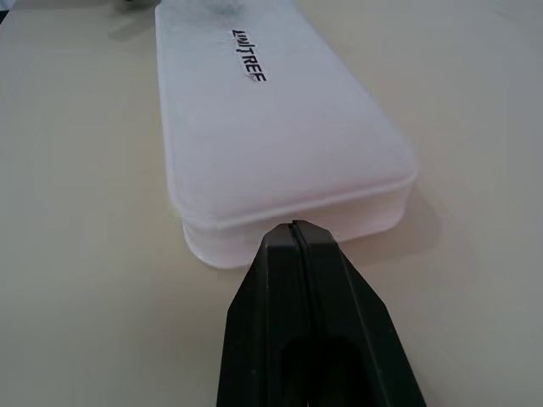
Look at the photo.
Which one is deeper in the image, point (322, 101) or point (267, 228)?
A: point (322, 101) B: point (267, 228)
A
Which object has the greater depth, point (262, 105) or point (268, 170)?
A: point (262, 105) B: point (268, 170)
A
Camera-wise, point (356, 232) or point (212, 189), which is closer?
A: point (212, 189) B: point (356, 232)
A
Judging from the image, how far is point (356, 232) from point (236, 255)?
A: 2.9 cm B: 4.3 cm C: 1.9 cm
B
